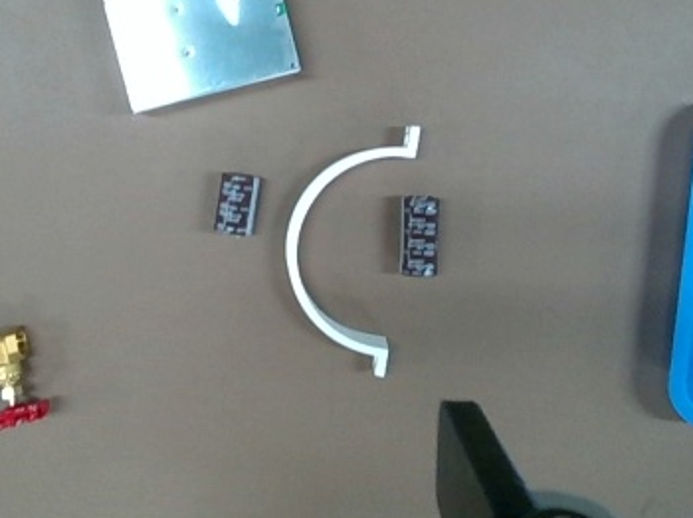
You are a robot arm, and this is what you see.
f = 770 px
### What move in the plane normal to the approach direction makes the tool tip face the shiny square metal plate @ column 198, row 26 head-on?
Roughly 3.6 cm left and 12.0 cm up.

